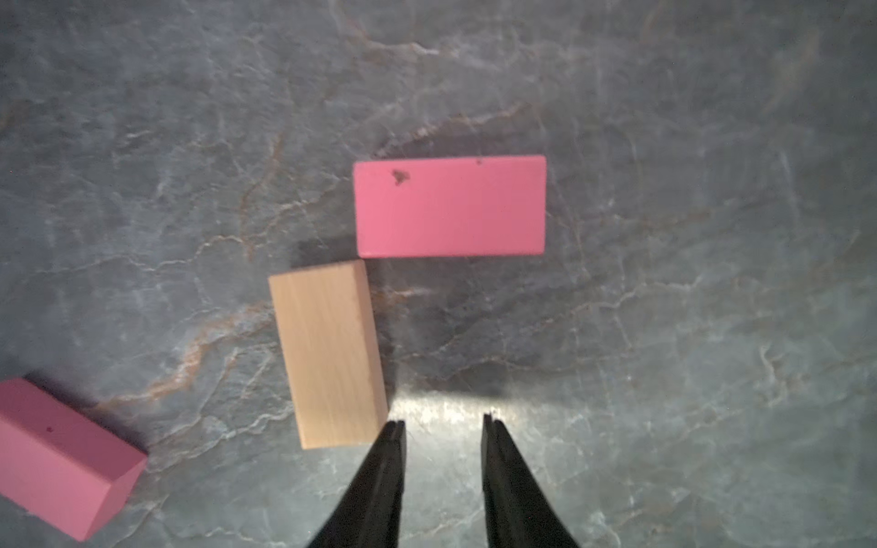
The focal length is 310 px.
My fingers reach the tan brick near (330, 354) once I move 3.8 cm left, 1.6 cm up and 1.9 cm forward.
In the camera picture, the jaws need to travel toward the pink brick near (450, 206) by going up.
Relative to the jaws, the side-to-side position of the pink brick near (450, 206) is 0.3 cm right.
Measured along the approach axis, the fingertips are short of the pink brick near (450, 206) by 3.2 cm.
